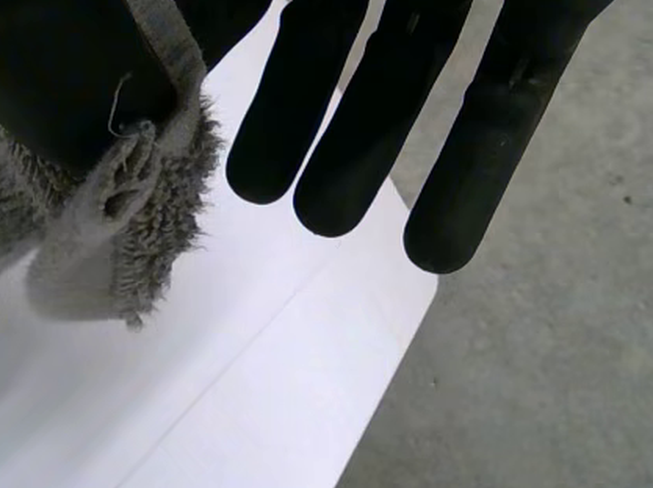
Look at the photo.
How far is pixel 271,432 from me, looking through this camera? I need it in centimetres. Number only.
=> 42.4
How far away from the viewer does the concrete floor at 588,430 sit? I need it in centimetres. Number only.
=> 78.5
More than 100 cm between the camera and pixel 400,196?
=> no
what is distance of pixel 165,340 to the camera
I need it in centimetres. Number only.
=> 37.9
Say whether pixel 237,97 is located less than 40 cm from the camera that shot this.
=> no
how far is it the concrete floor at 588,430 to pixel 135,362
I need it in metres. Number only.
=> 0.627
